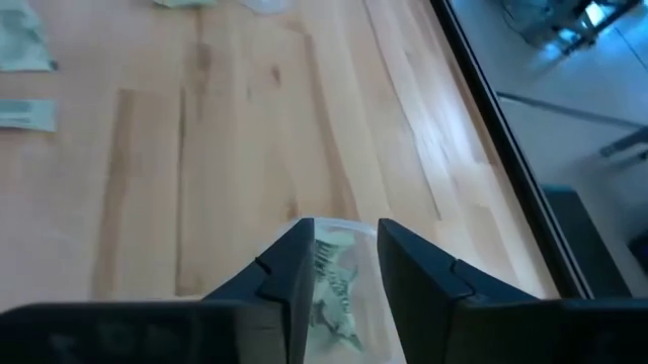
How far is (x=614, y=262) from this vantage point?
173.9 centimetres

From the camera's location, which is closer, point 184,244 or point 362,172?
point 184,244

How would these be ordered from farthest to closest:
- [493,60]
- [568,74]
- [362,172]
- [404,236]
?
1. [568,74]
2. [493,60]
3. [362,172]
4. [404,236]

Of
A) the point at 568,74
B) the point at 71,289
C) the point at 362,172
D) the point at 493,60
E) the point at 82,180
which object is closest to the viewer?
the point at 71,289

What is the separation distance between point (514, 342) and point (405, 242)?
0.042m

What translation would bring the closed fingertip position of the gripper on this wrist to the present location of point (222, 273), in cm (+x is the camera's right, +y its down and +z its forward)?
(-7.5, 4.2, 10.5)

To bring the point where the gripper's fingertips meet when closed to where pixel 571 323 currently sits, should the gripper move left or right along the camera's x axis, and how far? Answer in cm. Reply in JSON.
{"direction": "right", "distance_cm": 1.8}

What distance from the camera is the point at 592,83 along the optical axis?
2.833 m

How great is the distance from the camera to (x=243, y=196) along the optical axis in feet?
0.804

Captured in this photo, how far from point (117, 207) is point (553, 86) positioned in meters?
3.089

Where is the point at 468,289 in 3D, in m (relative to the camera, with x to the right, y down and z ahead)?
(0.028, 0.021, 0.063)

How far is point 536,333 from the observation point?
4.2 centimetres

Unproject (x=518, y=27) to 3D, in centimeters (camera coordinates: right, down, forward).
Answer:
(168.0, -129.2, 278.2)

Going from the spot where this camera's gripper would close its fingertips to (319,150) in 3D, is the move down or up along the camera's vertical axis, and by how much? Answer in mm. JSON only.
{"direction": "up", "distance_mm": 45}

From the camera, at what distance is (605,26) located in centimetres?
279.5

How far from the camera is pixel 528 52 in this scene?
2635mm

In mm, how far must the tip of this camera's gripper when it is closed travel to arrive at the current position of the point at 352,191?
178

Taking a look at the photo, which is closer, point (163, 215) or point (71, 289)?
point (71, 289)

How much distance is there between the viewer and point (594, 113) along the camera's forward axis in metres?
2.563

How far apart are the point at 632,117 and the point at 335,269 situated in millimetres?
3749

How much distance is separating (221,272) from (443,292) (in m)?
0.178

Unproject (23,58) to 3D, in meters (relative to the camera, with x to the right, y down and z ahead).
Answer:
(-0.202, -0.083, 0.223)

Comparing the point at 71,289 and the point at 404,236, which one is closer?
the point at 404,236

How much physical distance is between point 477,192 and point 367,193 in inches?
5.48

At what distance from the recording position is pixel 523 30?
276.7 centimetres

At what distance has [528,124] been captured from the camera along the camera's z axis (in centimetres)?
210.1

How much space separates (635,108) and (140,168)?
4029 mm
